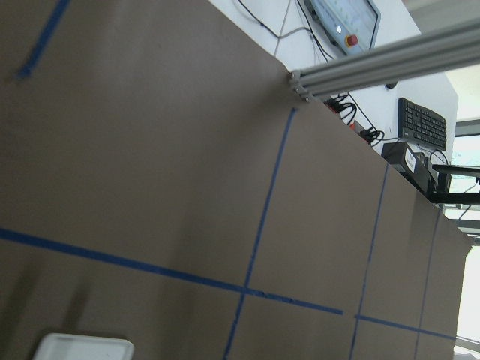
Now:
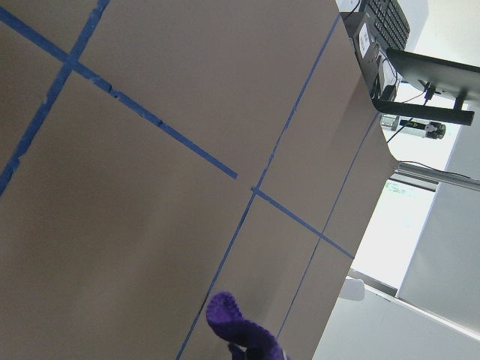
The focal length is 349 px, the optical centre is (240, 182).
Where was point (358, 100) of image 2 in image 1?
[419, 208]
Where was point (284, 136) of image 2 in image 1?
[369, 266]
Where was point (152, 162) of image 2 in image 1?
[291, 327]
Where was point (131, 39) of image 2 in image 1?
[271, 260]
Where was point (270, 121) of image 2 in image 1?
[357, 262]
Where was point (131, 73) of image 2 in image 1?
[273, 279]
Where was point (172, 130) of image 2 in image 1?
[298, 301]
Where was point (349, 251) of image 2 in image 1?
[449, 334]
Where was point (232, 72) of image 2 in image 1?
[326, 244]
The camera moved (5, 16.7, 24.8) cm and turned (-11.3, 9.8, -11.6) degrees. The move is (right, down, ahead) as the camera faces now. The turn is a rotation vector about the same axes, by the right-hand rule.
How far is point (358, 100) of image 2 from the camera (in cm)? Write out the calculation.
Same point in image 1: (419, 208)
Lens distortion: small
With the camera's turn undone = (419, 208) rotated by (11.3, -9.8, 11.6) degrees = (347, 167)
Disparity in y = 167 − 100 = 67 px
Pixels from centre = 167 − 182 = -15 px
Depth = (focal length × move down − pixels from centre × move ahead) / disparity = (349 × 16.7 − (-15) × 24.8) / 67 = (5828.3 − (-372)) / 67 = 6200.3 / 67 = 92.5 cm
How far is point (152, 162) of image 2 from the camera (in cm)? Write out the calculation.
Same point in image 1: (291, 327)
Lens distortion: small
With the camera's turn undone = (291, 327) rotated by (11.3, -9.8, 11.6) degrees = (208, 252)
Disparity in y = 252 − 162 = 90 px
Pixels from centre = 252 − 182 = 70 px
Depth = (focal length × move down − pixels from centre × move ahead) / disparity = (349 × 16.7 − 70 × 24.8) / 90 = (5828.3 − 1736) / 90 = 4092.3 / 90 = 45.5 cm
